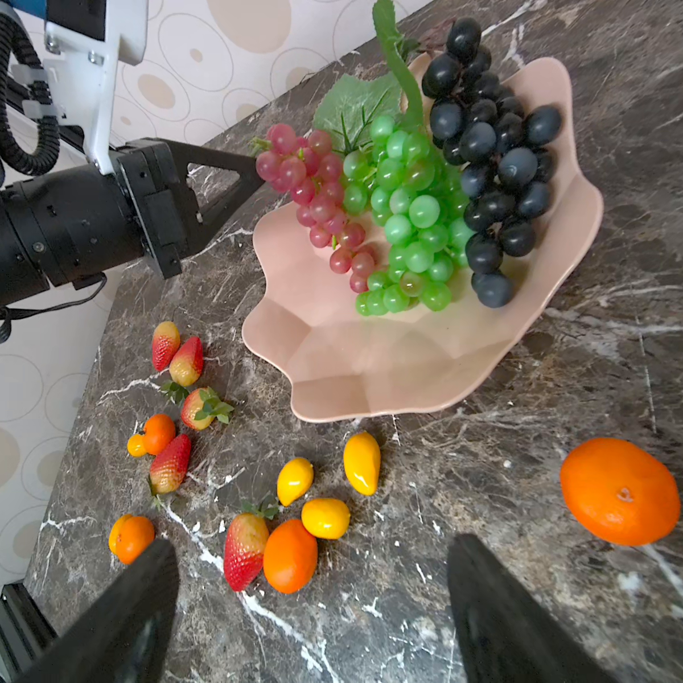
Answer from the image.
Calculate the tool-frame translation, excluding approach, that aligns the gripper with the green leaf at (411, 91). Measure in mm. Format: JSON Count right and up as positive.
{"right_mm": 60, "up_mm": 107}
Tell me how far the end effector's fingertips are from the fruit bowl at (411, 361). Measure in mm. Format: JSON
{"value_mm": 179}
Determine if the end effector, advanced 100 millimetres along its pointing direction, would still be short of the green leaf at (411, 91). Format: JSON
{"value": true}
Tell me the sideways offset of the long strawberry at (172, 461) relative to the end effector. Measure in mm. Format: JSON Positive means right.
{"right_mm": -144}
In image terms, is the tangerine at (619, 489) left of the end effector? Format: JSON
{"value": false}
